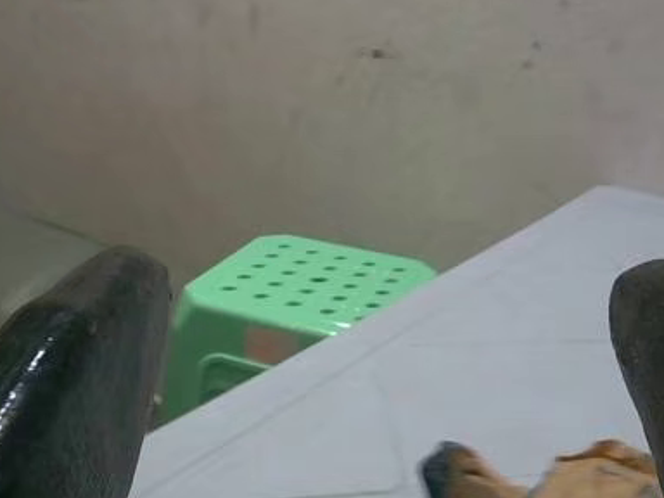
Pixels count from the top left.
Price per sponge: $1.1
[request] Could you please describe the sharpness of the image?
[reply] Somewhat soft, with some blur
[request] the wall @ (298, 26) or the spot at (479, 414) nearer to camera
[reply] The spot at (479, 414).
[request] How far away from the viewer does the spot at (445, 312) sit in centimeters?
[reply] Looks like 42.9 cm.
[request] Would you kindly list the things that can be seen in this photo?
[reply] There is a green plastic stool with holes in its top, a white surface, a marked wall, a brownish crumpled-looking item and two dark gripper fingers.
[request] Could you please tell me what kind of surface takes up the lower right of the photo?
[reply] A white, flat tabletop-like surface
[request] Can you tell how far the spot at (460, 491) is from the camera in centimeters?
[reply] Roughly 18.3 cm.
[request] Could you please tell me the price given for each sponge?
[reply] $1.1 per sponge
